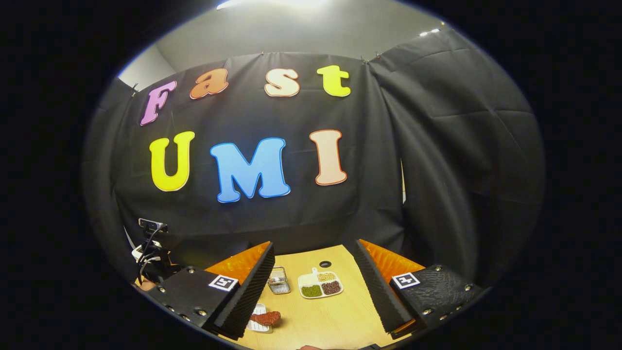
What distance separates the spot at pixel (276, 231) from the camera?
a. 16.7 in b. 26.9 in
b
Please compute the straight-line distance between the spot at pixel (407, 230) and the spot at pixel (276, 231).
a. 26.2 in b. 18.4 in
a
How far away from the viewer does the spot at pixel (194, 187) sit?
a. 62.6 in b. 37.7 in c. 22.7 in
c
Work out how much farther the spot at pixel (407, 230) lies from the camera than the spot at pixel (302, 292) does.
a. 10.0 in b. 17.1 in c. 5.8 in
a
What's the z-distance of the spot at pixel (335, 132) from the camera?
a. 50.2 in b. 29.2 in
b
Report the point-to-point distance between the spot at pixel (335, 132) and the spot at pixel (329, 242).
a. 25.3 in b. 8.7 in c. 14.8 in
a
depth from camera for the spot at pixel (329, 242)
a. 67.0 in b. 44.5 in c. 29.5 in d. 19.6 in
c
